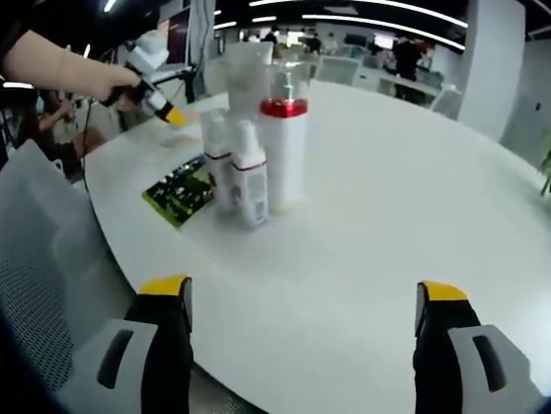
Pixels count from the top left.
To grasp the tall bottle at <248, 154>, the gripper must open about 3.1 cm.
The tall bottle at <248, 154> sits 17.2 cm from the camera.
